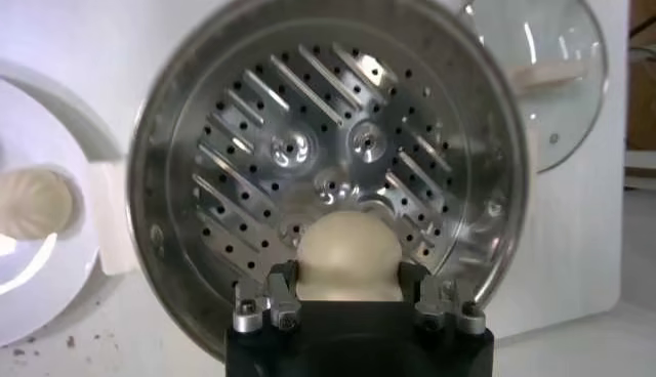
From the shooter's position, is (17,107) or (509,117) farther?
(17,107)

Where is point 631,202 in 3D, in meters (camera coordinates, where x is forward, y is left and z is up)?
(1.199, -1.082, -0.044)

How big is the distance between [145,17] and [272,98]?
22.7 centimetres

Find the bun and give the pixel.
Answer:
(346,251)

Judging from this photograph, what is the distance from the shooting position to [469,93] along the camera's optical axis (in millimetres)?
288

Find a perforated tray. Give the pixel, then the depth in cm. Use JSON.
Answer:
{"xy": [246, 154], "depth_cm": 29.1}

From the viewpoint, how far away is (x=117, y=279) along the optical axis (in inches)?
16.33

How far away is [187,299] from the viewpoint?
0.249m

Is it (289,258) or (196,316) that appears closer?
(196,316)

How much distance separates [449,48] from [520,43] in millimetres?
305

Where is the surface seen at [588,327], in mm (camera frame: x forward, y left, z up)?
(563, -435, -233)

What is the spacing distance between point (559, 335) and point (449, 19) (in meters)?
0.560

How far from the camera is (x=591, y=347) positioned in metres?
0.517

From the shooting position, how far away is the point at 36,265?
0.387 meters

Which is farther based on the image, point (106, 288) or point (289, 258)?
point (106, 288)

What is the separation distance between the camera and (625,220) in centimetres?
102.4

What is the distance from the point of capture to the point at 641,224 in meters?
0.982

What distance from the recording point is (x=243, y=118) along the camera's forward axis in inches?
11.25

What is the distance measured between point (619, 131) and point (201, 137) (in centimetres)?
63.7
